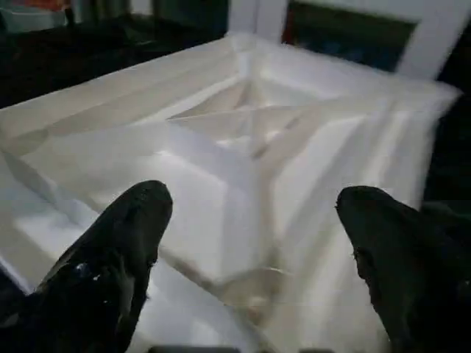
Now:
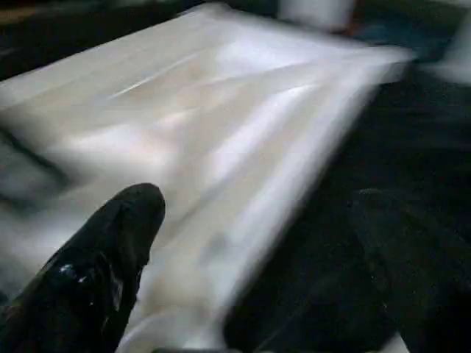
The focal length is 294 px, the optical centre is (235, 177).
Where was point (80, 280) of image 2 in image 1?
on the gripper
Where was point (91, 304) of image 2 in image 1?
on the gripper
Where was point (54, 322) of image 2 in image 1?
on the gripper
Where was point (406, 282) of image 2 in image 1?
on the gripper
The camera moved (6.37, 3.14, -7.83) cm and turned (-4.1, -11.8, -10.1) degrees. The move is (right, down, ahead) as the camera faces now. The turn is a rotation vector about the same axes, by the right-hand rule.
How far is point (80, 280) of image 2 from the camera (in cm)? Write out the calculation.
In image 1: it moves with the camera, so can't triangulate
Depth ≈ 5.8 cm
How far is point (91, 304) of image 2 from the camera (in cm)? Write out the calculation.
In image 1: it moves with the camera, so can't triangulate
Depth ≈ 6.0 cm
